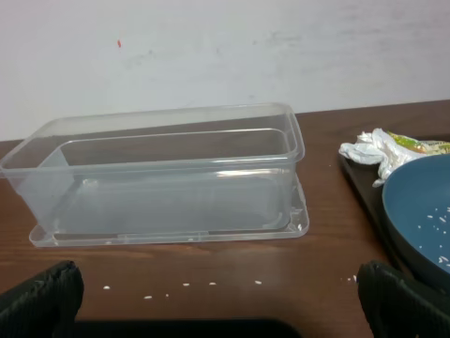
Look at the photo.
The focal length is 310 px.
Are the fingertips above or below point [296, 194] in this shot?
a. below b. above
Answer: a
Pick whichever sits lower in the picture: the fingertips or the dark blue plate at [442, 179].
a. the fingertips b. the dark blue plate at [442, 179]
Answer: a
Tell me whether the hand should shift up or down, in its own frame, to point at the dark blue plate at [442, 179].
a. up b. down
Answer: b
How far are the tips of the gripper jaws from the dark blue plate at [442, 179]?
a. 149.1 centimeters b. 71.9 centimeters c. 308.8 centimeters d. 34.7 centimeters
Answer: d
